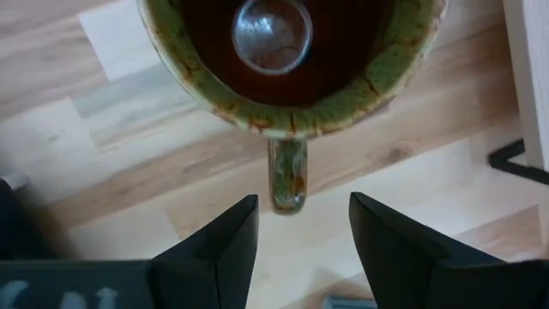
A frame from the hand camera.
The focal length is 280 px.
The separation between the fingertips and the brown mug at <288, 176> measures 1.5 centimetres.
